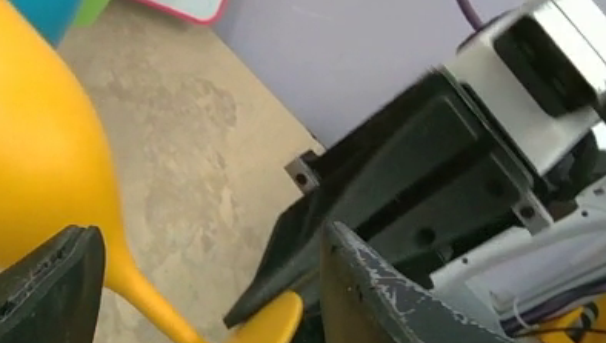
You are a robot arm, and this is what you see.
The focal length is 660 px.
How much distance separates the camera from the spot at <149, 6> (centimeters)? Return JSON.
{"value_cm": 81.4}
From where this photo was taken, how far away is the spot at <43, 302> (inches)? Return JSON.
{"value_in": 3.9}
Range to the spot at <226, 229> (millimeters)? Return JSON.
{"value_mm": 707}
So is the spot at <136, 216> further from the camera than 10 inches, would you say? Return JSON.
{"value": true}
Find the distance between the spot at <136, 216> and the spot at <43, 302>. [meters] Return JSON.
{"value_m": 0.550}
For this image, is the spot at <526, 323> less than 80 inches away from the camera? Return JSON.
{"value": true}
